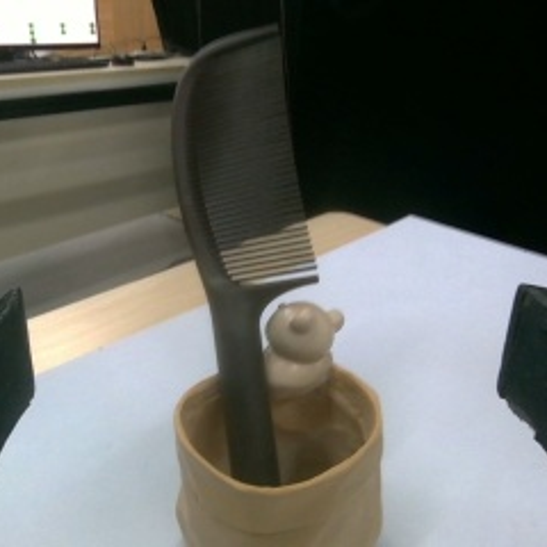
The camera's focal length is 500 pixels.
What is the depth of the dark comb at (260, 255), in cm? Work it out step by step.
Physical size ~ 4.5 cm
Edges: (196, 265), (311, 248)
Size in pixels = sqrt((311 - 196)**2 + (265 - 248)**2) = 116 px
Distance = focal length * physical size / size in pixels = 500 * 4.5 / 116 = 19.4 cm
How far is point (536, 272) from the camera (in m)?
0.443
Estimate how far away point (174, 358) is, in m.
0.324
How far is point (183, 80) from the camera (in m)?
0.196
